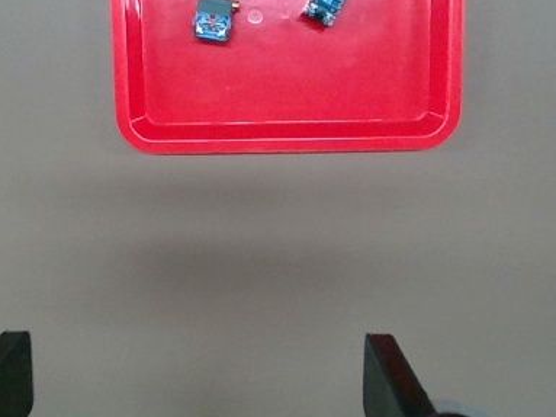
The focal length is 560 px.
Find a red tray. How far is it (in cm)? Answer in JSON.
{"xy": [370, 82], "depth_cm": 56.0}
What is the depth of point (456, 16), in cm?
52.3
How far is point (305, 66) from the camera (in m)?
0.560
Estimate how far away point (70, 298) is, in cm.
60.3
